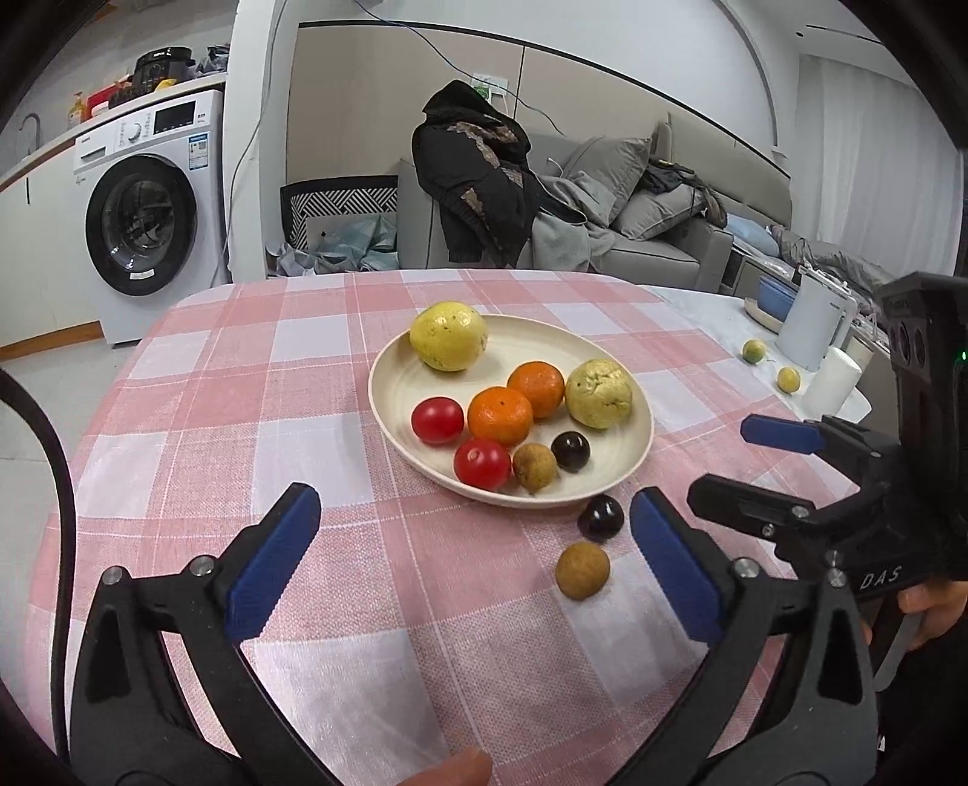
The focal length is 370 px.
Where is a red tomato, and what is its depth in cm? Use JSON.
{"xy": [435, 421], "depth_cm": 20.8}
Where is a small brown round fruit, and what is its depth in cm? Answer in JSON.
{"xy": [582, 569], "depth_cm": 14.7}
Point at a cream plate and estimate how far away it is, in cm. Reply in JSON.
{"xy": [401, 380], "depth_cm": 26.5}
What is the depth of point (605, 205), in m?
1.197
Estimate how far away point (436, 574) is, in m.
0.160
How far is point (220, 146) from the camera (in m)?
0.744
